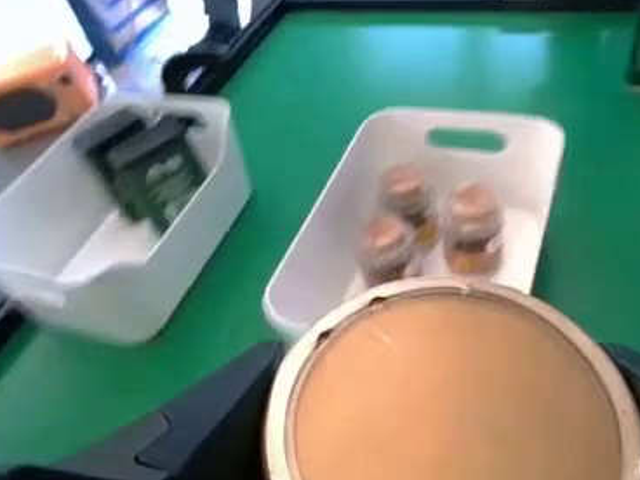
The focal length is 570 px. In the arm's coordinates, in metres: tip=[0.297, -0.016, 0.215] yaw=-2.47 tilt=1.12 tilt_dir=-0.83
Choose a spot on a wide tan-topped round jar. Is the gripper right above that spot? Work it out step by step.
Wide tan-topped round jar: at (454, 432)
Where the gripper would land: (425, 370)
Gap right in the image ≈ 0.004 m
Gap up in the image ≈ -0.021 m
Image right, in the arm's axes = (cos(yaw), sin(yaw)) = (cos(-2.47), sin(-2.47)) = (-0.783, -0.622)
Image up, in the arm's axes = (-sin(yaw), cos(yaw)) = (0.622, -0.783)
Move = gap right × image right + gap up × image up = 0.004 × (-0.783, -0.622) + (-0.021) × (0.622, -0.783) = (-0.016, 0.014) m
New position = tip + move = (0.297, -0.016) + (-0.016, 0.014) = (0.281, -0.002) m
Distance to move = √((-0.016)² + 0.014²) = 0.021 m
Lined up (within 0.02 m)? 0.021 ≥ 0.02, so no
